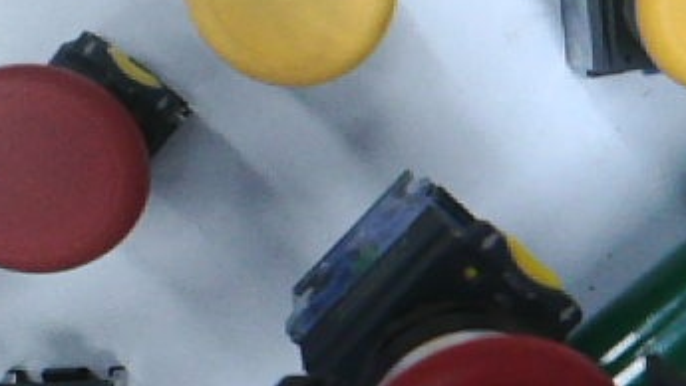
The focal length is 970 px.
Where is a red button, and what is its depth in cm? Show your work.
Location: (32, 156)
Edges: (33, 66), (33, 271)
Span in the image = 271 − 66 = 205 px
Real span ≈ 3.7 cm
Depth = focal length × real span / span in the image = 970 × 3.7 / 205 = 17.5 cm
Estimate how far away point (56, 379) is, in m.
0.249
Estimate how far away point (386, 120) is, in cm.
25.9
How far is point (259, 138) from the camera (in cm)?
25.4
